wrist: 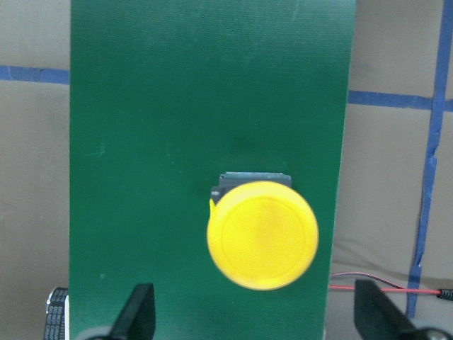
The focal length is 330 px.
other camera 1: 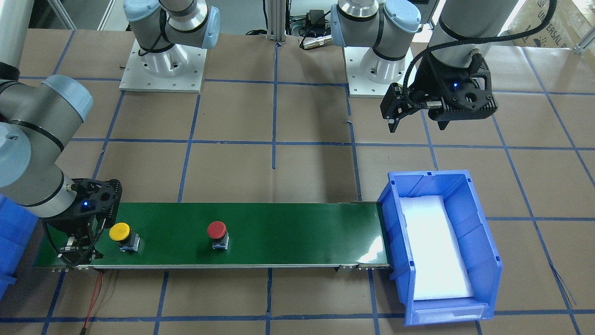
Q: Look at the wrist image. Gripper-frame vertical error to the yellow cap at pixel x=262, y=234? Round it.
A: 3 cm up.
